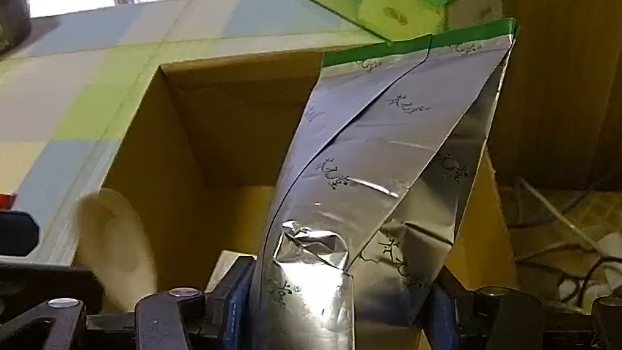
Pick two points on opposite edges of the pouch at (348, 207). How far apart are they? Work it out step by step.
True span ~ 4.0 cm
Edge pixels: (276, 188), (455, 237)
Span in pixels = sqrt((455 - 276)**2 + (237 - 188)**2) = 186 px
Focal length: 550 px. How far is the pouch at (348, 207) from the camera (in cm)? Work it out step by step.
Distance = focal length * true span / span in pixels = 550 * 4.0 / 186 = 11.8 cm
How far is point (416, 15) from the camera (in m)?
0.522
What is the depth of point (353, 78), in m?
0.148
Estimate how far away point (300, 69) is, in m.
0.369
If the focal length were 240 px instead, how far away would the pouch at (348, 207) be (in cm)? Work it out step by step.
Distance = focal length * true span / span in pixels = 240 * 4.0 / 186 = 5.2 cm
